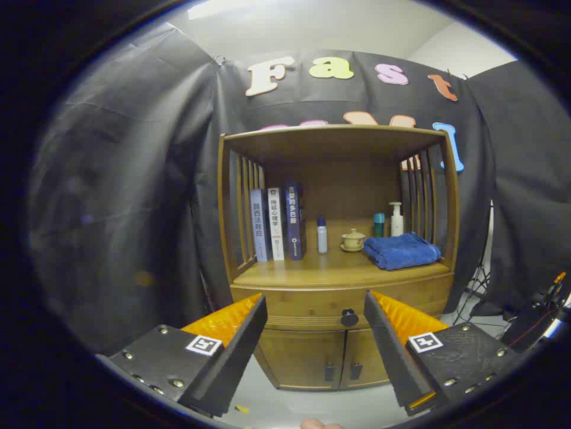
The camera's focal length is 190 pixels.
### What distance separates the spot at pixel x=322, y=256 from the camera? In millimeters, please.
634

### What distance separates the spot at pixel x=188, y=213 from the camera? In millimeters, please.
864

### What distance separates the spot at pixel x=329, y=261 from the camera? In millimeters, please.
568

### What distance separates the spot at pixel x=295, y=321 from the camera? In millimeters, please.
409

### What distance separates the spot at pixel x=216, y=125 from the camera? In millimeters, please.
847

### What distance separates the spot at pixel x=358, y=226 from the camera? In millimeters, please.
706

